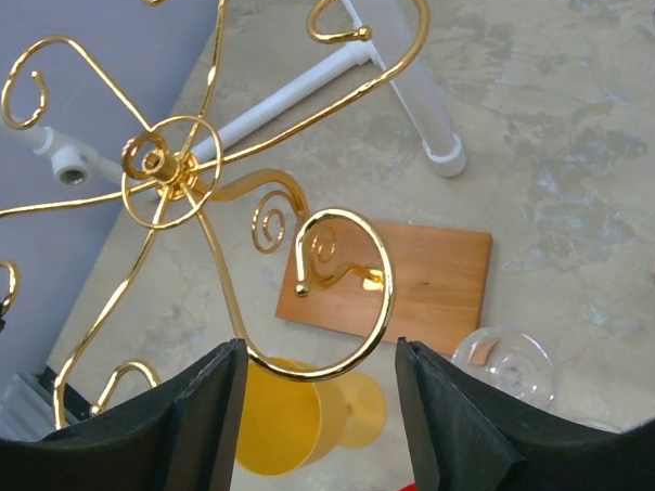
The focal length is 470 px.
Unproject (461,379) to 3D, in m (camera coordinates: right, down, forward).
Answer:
(0.028, 0.028, 0.098)

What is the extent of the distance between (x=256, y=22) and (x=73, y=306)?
0.504 metres

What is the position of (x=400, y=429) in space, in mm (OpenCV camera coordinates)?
(71, 178, 452)

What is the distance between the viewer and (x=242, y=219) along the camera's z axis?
0.595 metres

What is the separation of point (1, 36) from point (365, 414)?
1.879 ft

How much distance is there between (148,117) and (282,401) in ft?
1.676

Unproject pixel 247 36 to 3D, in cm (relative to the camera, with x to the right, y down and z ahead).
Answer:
(-11.5, -30.2, 67.9)

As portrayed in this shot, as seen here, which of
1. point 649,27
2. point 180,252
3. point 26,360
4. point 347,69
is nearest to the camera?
point 649,27

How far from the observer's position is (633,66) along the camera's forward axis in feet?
1.471

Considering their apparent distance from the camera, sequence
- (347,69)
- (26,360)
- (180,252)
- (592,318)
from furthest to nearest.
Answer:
(26,360), (180,252), (347,69), (592,318)

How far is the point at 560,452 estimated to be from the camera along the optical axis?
4.6 centimetres

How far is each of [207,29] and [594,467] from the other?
804 mm

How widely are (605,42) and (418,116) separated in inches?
9.31

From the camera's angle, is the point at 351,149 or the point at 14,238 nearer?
the point at 351,149

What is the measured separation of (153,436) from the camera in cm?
6.8

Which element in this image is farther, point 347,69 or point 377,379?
point 347,69

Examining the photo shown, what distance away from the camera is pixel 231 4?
2.332ft

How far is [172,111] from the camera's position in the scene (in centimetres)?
70.6

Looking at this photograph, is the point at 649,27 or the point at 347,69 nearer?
the point at 649,27

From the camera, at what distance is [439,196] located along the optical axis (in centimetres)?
49.6

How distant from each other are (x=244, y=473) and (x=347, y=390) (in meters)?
0.164

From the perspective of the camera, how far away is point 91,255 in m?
0.709

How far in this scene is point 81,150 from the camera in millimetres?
538
